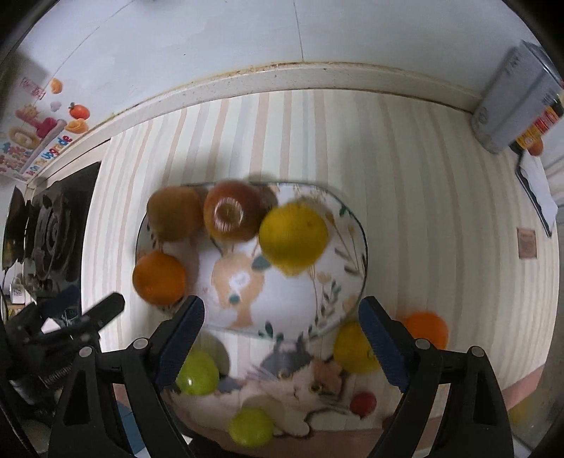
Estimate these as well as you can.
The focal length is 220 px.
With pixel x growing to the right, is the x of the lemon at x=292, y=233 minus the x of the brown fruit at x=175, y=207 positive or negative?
positive
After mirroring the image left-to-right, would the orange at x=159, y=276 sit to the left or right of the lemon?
right
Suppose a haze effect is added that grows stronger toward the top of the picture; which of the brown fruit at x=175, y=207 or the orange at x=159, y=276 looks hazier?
the brown fruit
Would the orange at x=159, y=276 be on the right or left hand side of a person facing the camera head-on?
right
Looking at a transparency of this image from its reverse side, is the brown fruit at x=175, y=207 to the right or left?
right
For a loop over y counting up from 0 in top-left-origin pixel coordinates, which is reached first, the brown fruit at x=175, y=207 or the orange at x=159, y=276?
the brown fruit
